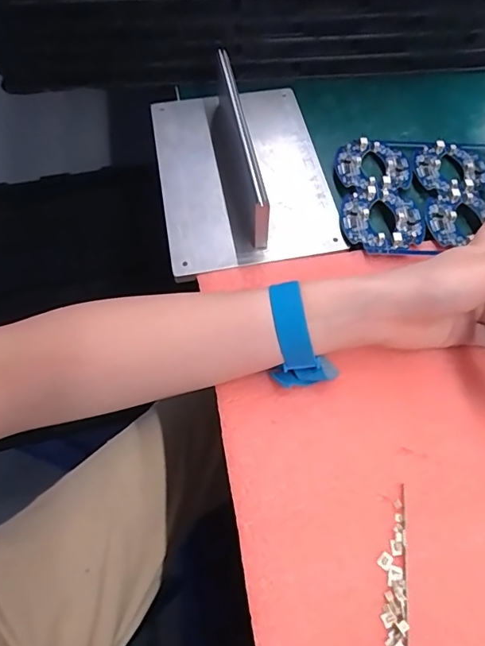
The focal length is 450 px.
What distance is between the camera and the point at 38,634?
0.410m

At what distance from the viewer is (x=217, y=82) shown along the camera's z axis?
0.447m

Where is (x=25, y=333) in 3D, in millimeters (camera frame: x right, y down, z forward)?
(-126, 6, 270)

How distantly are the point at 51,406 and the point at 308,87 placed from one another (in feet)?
1.303

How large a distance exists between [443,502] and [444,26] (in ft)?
1.455

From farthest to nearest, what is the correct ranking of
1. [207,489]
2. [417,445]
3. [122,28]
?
1. [207,489]
2. [122,28]
3. [417,445]

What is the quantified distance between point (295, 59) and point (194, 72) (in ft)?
0.340

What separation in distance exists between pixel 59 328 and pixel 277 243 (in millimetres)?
176

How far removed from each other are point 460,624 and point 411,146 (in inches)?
14.44

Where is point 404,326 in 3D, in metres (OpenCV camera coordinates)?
(0.100, 0.002, 0.272)

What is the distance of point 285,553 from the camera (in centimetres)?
25.6

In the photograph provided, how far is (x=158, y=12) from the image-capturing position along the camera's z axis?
393 mm

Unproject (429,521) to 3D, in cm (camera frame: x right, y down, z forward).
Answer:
(11.0, 11.6, 26.3)

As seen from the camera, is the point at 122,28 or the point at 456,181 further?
the point at 122,28

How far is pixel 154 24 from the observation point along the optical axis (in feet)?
1.327

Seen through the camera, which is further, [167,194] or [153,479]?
[153,479]

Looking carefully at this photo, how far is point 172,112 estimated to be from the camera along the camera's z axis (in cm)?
43.0

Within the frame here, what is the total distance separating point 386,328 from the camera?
0.274 m

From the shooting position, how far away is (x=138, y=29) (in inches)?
16.15

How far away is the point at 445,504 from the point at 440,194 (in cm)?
24.4

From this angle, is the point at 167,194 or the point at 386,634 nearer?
the point at 386,634

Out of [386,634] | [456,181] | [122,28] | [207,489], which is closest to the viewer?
[386,634]

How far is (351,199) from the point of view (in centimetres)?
36.8
